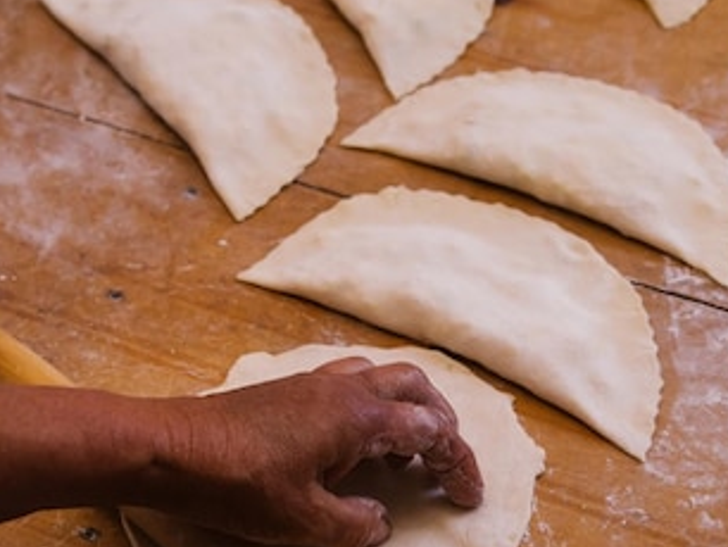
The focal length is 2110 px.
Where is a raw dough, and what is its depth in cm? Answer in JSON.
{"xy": [484, 298], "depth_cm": 105.6}
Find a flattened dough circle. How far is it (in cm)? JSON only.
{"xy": [422, 517], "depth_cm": 97.9}
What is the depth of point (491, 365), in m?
1.036
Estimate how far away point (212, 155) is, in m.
1.119
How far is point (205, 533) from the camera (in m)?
0.939
